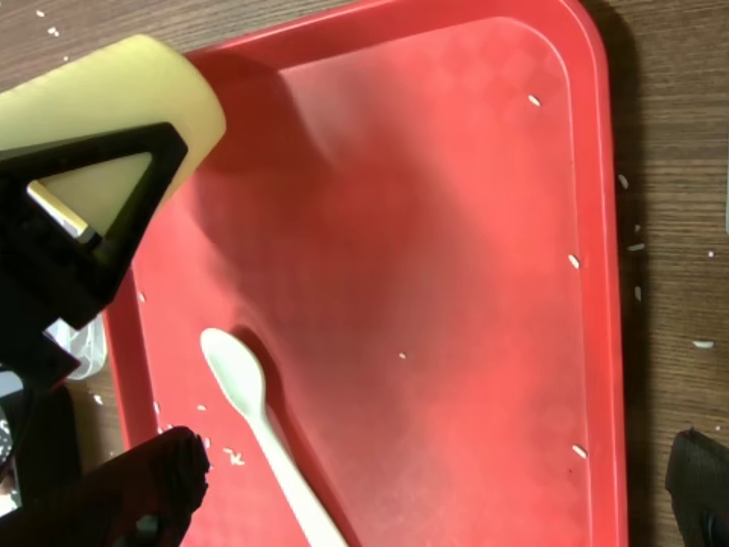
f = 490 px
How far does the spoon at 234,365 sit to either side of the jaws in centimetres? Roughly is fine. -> Should be 11 cm left.
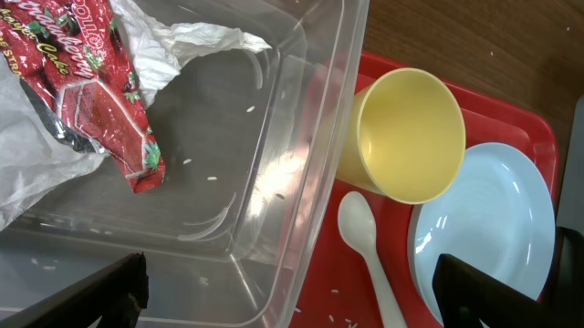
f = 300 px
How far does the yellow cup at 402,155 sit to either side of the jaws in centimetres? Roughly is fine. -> Should be 8 cm right.
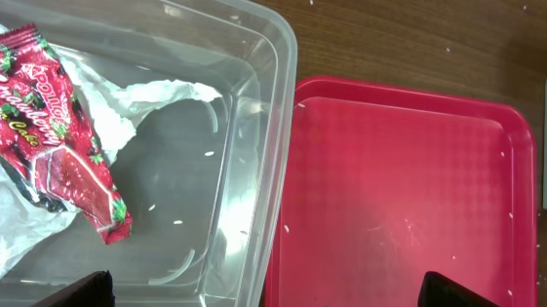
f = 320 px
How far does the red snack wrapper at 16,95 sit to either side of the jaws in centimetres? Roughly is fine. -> Should be 14 cm left.
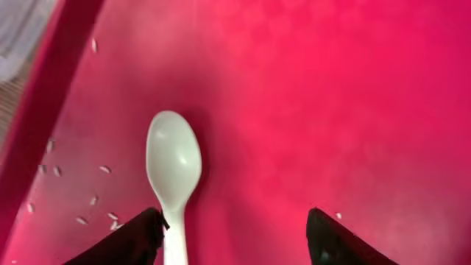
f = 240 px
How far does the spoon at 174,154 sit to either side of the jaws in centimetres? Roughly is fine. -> Should be 4 cm left.
